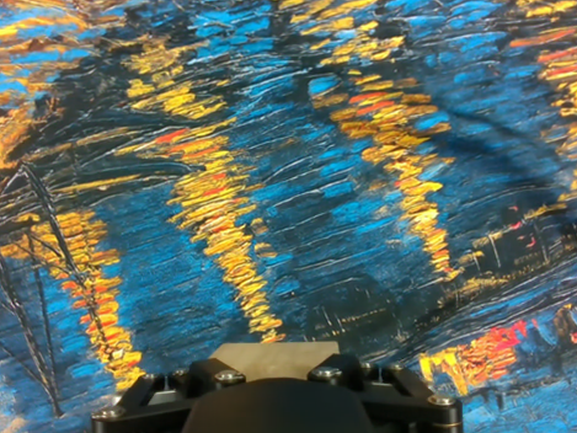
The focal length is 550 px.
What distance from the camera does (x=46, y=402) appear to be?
424mm

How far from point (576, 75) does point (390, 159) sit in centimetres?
14.3

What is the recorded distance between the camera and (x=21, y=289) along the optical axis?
1.377 ft

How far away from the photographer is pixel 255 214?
41.4 centimetres

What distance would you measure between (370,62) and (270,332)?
0.700 feet

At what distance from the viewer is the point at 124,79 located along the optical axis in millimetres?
408

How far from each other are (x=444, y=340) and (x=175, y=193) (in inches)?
9.02

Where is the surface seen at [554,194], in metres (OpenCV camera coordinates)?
(0.192, -0.016, 0.407)

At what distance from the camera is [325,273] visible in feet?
1.36

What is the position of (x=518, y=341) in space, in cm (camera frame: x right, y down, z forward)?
(17.1, 9.3, 41.6)

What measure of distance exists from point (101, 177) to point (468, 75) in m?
0.28

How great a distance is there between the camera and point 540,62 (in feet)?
1.32

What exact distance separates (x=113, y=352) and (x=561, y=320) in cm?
33.6

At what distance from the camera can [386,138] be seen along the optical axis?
16.01 inches

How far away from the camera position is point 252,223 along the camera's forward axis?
0.41 m

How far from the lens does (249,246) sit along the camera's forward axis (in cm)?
41.6

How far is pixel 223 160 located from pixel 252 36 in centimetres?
9.2

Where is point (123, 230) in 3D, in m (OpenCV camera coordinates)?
(-0.124, 0.011, 0.417)
